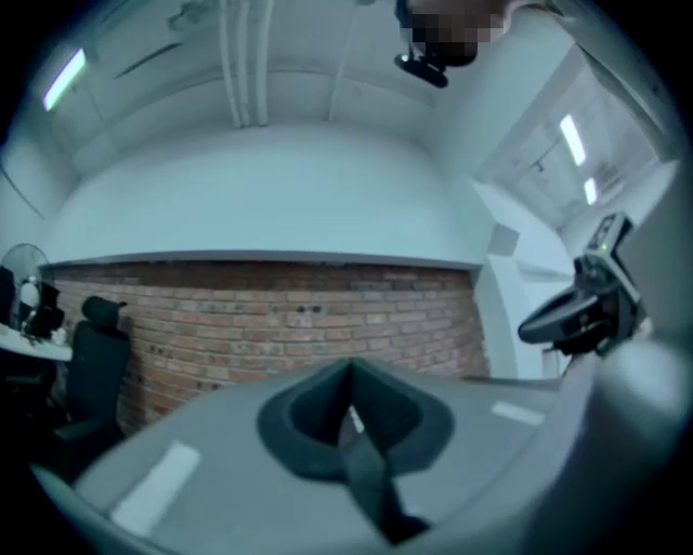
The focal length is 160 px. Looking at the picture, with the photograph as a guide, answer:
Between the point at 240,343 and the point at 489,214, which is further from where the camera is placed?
the point at 489,214

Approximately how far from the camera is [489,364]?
789mm

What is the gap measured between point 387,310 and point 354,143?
1337mm

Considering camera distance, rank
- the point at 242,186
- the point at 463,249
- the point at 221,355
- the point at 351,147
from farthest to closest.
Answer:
the point at 351,147 > the point at 463,249 > the point at 242,186 > the point at 221,355

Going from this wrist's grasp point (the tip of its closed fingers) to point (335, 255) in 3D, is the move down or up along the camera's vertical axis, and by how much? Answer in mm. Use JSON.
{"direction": "up", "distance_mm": 155}

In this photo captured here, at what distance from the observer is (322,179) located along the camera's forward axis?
87.3 cm

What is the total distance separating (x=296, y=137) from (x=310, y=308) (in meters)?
1.32

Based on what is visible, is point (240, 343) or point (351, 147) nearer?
point (240, 343)

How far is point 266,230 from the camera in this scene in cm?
67.6

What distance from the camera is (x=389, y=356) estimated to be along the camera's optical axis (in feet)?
2.33

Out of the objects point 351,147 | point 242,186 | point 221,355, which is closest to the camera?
point 221,355

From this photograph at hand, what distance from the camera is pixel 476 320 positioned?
35.13 inches

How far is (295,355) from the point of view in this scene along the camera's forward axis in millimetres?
636

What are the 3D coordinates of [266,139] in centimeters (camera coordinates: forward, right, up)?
(96.1, -63.1, 107.5)

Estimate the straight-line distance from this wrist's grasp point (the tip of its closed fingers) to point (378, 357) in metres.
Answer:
0.68

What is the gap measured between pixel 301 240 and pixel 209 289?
518 mm

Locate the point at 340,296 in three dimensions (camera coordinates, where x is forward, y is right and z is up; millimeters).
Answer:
(773, -37, -89)

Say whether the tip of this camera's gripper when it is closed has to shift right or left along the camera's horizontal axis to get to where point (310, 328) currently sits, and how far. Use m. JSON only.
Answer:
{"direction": "left", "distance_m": 0.176}

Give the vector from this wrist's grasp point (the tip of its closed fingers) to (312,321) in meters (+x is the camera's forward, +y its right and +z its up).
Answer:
(0.595, -0.168, -0.141)

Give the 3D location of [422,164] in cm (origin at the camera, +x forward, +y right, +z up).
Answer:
(126.3, 69.3, 105.9)

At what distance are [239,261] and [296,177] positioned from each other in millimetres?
572

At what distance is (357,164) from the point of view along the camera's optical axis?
1.01 meters

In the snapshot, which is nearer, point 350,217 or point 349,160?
point 350,217

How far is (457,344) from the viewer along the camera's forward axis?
0.80m

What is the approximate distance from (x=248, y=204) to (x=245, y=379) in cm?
82.0

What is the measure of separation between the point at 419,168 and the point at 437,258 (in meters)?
0.94

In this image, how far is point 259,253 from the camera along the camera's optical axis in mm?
656
